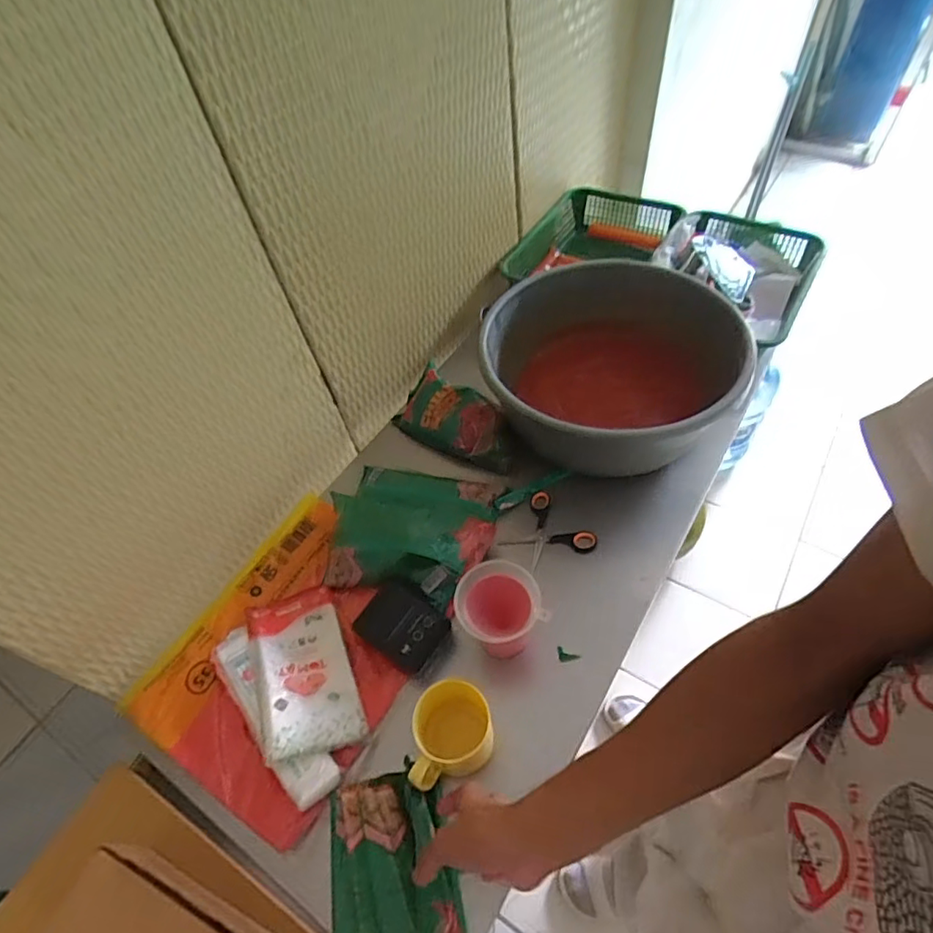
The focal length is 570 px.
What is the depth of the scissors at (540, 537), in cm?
81.2
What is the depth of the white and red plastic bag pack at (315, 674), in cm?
70.4
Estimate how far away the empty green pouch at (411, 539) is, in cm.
80.6
